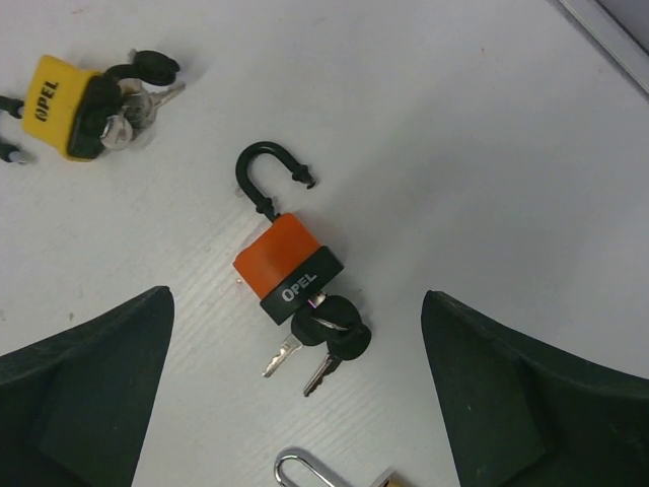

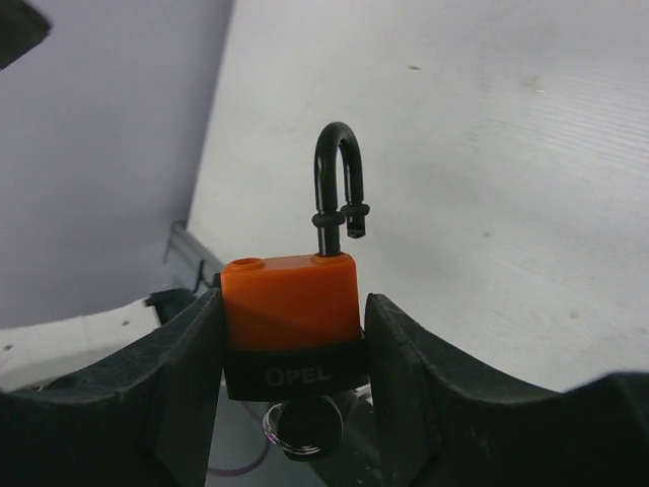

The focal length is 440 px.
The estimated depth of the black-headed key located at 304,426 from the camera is 0.133 meters.
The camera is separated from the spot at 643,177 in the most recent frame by 0.313 meters.
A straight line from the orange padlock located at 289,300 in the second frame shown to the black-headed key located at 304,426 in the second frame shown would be 0.039 meters long.
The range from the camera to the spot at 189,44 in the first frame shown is 0.241 meters.
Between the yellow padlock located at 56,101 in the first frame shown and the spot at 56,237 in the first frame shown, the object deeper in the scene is the spot at 56,237 in the first frame shown.
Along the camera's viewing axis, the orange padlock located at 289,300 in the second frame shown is 0.131 meters out.
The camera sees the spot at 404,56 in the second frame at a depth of 0.457 meters.
